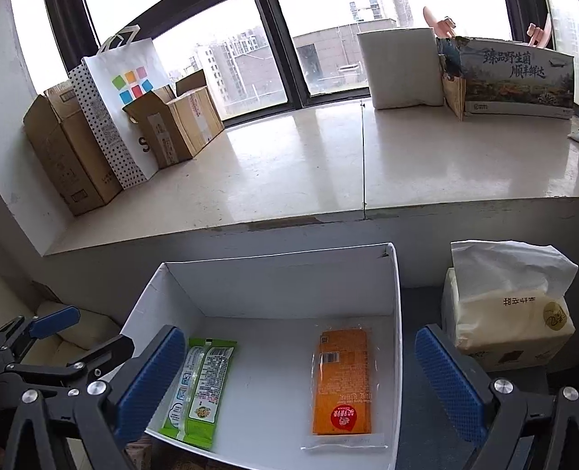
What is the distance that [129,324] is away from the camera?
0.273 m

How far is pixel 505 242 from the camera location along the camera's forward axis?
184mm

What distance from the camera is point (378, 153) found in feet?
1.251

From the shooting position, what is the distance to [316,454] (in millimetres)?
211

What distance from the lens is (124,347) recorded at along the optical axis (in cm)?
15.4

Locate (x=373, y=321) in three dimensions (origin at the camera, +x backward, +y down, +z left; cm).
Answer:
(-31.1, 10.3, -10.1)

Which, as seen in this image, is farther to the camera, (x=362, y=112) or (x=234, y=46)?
(x=234, y=46)

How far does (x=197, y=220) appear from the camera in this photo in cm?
38.3

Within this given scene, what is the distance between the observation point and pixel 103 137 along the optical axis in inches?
23.37

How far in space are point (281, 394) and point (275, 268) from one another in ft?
0.471

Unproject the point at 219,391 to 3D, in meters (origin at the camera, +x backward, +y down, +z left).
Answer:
(-0.290, 0.188, 0.085)

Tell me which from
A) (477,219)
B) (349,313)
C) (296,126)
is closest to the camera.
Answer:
(477,219)

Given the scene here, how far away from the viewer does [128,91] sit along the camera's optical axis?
1.979 ft

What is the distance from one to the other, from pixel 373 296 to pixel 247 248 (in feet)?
0.557

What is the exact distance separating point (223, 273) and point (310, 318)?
0.123 metres

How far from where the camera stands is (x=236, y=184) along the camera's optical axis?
43.9cm

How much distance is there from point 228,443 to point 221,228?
26.2 centimetres

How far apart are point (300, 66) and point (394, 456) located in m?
0.840

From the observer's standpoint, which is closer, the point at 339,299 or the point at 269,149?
the point at 339,299

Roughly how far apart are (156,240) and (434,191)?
0.390 meters

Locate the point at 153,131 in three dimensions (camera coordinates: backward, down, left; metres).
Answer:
(-0.628, -0.273, 0.354)

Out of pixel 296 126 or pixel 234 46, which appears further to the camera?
pixel 234 46

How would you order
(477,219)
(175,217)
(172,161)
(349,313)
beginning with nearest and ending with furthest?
(477,219), (349,313), (175,217), (172,161)
